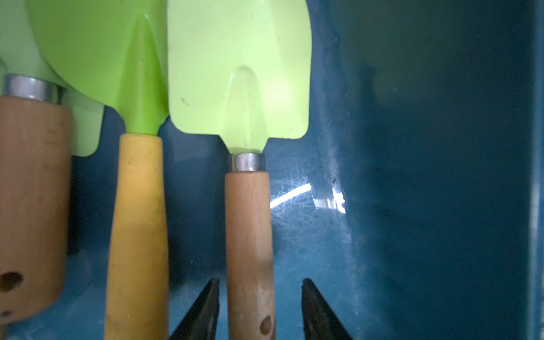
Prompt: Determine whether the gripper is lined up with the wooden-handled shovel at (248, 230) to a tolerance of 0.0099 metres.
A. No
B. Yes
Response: A. No

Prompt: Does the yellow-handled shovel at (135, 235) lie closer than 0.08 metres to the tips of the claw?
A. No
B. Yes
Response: B. Yes

